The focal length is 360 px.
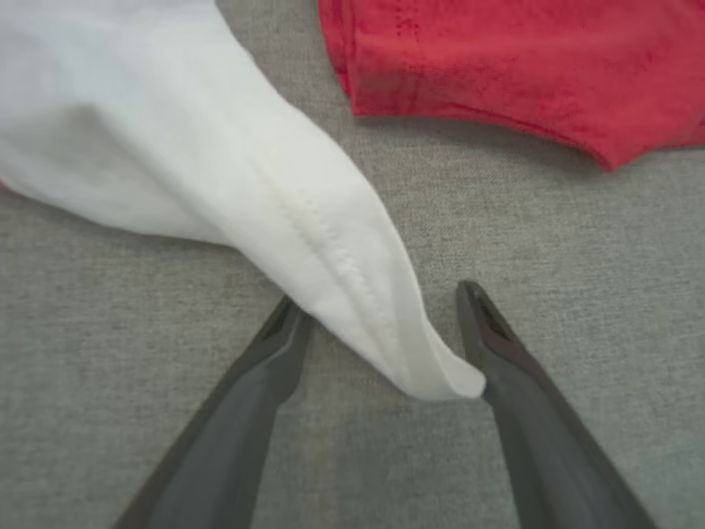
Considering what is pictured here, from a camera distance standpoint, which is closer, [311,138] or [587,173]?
[311,138]

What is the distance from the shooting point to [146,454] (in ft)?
0.290

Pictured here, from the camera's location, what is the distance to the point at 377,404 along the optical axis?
0.300 ft

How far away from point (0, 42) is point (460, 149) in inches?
4.38

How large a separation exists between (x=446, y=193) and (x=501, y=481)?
0.077 metres

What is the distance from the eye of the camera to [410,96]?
3.78 inches

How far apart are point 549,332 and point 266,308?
0.076 m

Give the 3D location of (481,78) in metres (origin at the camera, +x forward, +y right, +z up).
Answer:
(0.089, 0.032, 0.047)

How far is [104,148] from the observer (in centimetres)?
7.5

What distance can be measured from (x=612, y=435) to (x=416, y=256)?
0.230ft

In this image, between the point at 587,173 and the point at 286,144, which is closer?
the point at 286,144

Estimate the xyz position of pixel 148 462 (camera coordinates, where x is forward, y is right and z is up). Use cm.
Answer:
(8.8, -4.9, -4.7)

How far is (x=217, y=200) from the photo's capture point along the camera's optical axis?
0.072 meters

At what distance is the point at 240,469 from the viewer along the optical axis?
0.214 feet

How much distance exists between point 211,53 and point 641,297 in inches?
5.07

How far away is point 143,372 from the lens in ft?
0.300

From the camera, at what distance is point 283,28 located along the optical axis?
0.119 m

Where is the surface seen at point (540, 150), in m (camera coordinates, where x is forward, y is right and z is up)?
(0.109, 0.058, 0.035)

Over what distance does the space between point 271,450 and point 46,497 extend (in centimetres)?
5.4

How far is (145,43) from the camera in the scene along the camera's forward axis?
76mm
